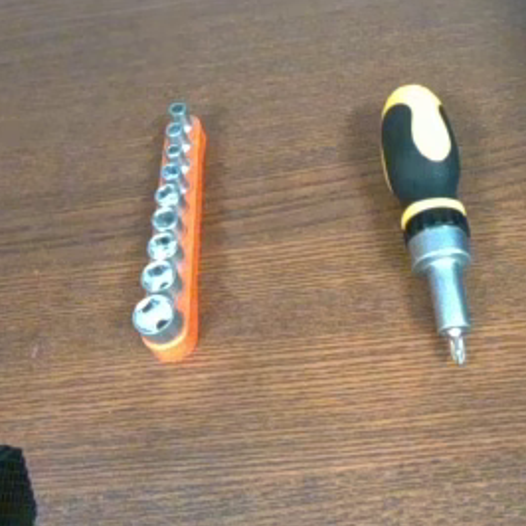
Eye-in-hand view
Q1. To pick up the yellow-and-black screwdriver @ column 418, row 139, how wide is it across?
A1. Approximately 0.9in.

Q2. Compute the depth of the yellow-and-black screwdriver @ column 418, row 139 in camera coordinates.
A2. About 9.8in from the camera.

